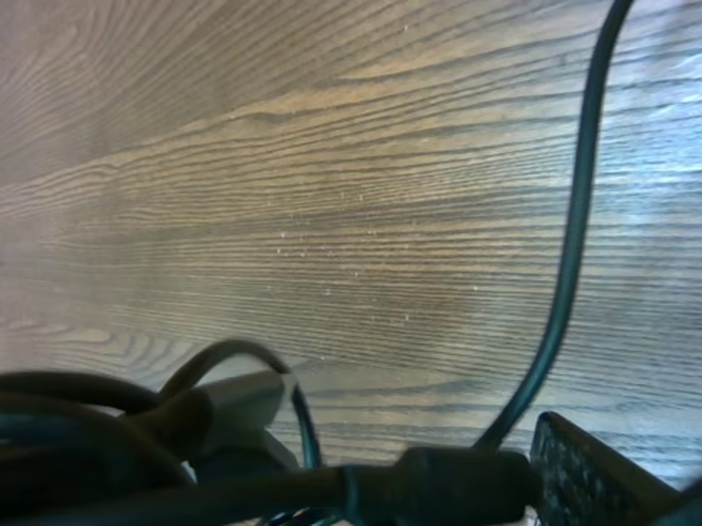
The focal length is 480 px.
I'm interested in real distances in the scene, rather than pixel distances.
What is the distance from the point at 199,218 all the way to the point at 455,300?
207mm

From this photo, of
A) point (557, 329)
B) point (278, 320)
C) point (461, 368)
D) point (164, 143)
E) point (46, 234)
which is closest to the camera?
point (557, 329)

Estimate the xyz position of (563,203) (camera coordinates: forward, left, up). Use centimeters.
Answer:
(20.2, -9.1, 2.5)

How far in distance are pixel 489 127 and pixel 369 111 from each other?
0.068 metres

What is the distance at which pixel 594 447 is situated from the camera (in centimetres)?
7.5

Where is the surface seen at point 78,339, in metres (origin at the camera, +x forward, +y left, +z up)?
(0.505, 0.289, -0.081)

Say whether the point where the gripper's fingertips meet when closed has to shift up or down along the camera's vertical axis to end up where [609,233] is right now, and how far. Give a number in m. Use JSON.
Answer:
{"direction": "up", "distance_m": 0.047}

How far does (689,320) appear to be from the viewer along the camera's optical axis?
7.07 inches

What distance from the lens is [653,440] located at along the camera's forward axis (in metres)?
0.193

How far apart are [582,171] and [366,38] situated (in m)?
0.131

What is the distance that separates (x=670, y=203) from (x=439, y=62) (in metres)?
0.119

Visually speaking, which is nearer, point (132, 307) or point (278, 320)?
point (278, 320)

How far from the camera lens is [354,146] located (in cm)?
26.2

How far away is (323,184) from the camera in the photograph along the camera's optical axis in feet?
0.912

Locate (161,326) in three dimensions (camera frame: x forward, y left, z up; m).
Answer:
(0.403, 0.160, -0.054)

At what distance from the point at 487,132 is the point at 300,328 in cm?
16.5

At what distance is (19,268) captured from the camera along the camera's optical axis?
0.579 meters

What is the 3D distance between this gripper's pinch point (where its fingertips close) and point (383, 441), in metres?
0.195

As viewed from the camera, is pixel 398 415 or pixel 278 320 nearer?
pixel 398 415

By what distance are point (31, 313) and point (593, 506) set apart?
0.657 meters

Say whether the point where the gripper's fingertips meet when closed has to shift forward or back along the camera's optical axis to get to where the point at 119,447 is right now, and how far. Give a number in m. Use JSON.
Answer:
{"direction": "back", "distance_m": 0.019}

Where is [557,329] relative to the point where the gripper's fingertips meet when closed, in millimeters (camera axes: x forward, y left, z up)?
(115, -91, 5)

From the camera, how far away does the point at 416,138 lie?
239mm

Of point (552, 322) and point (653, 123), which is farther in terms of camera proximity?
point (552, 322)

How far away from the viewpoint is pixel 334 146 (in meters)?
0.270

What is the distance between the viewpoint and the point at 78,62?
430mm

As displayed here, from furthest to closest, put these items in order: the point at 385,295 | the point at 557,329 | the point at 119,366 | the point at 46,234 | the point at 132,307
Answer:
the point at 46,234 → the point at 119,366 → the point at 132,307 → the point at 385,295 → the point at 557,329
